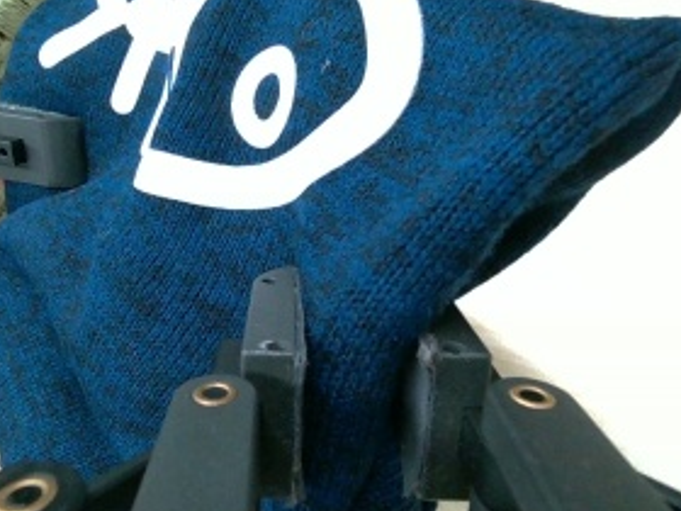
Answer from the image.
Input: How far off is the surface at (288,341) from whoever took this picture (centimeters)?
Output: 7.4 centimeters.
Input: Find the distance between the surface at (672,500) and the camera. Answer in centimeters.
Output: 6.2 centimeters.
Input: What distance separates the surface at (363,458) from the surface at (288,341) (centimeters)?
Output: 2.7 centimeters.
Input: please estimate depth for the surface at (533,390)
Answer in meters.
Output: 0.073 meters.
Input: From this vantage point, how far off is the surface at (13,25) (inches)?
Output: 12.0 inches.
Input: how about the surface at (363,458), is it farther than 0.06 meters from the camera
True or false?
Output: True.
